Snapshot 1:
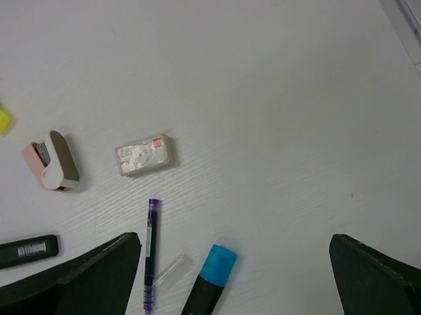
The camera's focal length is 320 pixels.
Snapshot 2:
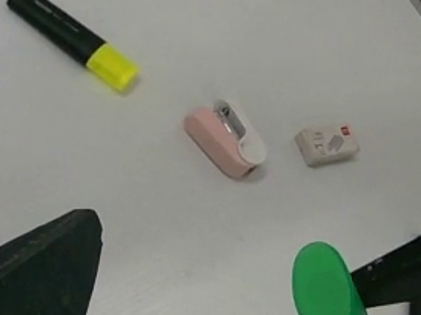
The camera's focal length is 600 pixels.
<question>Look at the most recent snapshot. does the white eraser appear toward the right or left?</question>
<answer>right</answer>
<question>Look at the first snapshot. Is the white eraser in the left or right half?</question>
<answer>left</answer>
